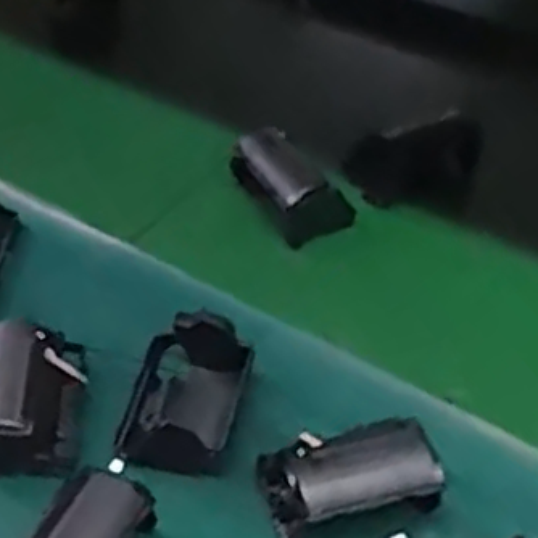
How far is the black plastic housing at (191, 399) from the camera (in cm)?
47.5
